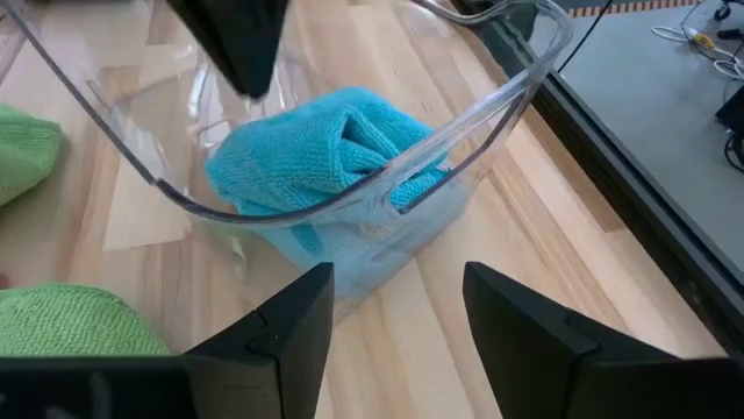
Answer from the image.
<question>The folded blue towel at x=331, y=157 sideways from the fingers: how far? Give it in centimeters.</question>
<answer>left 2.6 centimetres</answer>
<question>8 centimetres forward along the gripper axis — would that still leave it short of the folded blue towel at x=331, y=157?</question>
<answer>no</answer>
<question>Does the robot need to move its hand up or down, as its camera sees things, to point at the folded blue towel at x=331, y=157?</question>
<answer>up</answer>
